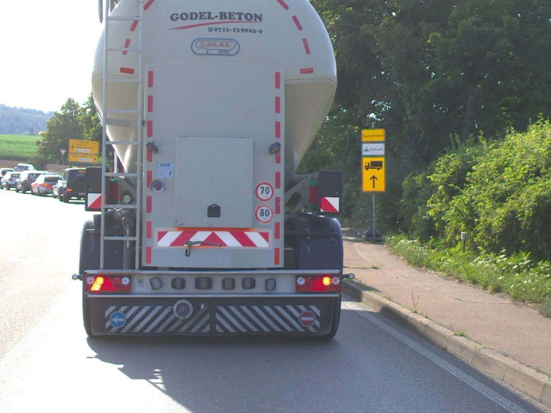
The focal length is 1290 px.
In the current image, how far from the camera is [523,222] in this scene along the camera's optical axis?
19.2 m

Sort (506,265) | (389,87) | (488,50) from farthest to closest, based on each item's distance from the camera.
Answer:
(389,87) → (488,50) → (506,265)

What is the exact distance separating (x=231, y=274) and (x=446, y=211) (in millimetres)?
13231

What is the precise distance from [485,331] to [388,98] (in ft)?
80.2

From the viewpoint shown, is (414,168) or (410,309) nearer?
(410,309)

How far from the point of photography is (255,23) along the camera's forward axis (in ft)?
40.4

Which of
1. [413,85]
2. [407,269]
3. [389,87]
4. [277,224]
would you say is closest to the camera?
[277,224]

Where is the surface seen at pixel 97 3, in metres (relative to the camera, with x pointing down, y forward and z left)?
(-1.89, 12.03, 1.67)

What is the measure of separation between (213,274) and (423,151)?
22716 mm

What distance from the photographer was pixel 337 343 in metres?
12.6

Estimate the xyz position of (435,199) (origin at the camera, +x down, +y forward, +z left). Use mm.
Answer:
(-148, 28400, -3530)

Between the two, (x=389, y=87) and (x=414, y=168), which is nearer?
(x=414, y=168)

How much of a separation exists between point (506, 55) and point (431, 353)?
2393cm

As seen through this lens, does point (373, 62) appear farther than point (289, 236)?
Yes

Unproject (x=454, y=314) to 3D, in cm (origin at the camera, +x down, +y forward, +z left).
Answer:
(120, 1440, -199)

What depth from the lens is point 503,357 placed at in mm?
10742

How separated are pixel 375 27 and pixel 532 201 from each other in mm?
15594

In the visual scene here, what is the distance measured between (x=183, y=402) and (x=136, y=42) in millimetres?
4473

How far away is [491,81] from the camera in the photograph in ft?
117

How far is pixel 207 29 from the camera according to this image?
12256 millimetres

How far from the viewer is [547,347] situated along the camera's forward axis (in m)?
11.5

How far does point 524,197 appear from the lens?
68.0 ft

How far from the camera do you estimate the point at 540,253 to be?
18.6 metres
